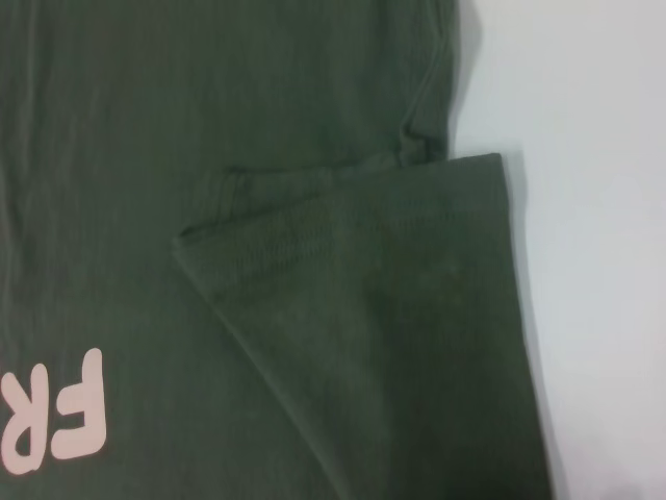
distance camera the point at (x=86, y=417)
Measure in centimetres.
around 28.5 cm
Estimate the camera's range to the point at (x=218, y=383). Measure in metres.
around 0.253 m
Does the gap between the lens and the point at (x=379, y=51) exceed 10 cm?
yes
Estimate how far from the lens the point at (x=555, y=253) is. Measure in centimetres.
around 20.3 cm
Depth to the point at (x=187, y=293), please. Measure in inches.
around 10.7 in
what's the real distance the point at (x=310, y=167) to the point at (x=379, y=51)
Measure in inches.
around 2.1 in
